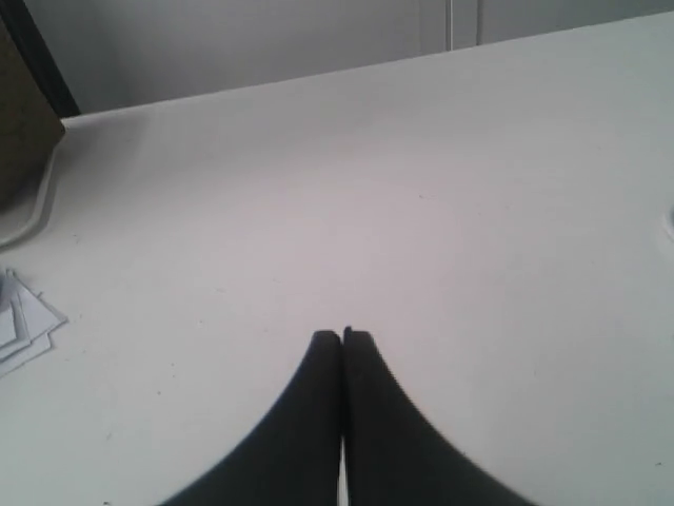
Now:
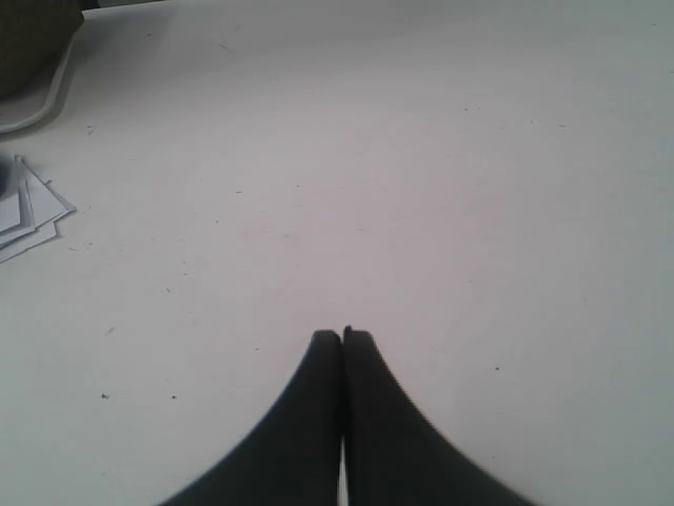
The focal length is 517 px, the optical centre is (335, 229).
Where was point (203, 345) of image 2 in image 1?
[195, 444]
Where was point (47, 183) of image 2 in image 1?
[39, 295]
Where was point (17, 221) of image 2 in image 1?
[12, 336]
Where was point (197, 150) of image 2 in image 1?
[178, 250]
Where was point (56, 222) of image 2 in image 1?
[49, 334]
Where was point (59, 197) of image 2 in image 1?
[51, 308]
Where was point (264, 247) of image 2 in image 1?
[246, 341]
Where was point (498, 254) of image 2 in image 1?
[455, 332]
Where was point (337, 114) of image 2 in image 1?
[305, 206]
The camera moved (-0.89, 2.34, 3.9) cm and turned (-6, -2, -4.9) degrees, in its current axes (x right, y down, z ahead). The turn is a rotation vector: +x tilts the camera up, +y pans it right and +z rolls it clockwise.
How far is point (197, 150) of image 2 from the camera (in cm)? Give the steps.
Match in image 1: (178, 250)
Lens distortion: small
Corrected for the turn = (178, 250) rotated by (6, 2, 4.9) degrees = (198, 183)
Parallax in y = 183 - 150 = 33 px
Pixels from centre = 183 - 229 = -46 px
Depth = (focal length · move down - pixels from centre · move ahead) / parallax = (517 · 2.34 - (-46) · 3.9) / 33 = (1209.78 - (-179.4)) / 33 = 1389.18 / 33 = 42.1 cm
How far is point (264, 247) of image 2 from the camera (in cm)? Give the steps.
Match in image 1: (246, 341)
Lens distortion: small
Corrected for the turn = (246, 341) rotated by (6, 2, 4.9) degrees = (259, 278)
Parallax in y = 278 - 247 = 31 px
Pixels from centre = 278 - 229 = 49 px
Depth = (focal length · move down - pixels from centre · move ahead) / parallax = (517 · 2.34 - 49 · 3.9) / 31 = (1209.78 - 191.1) / 31 = 1018.68 / 31 = 32.9 cm
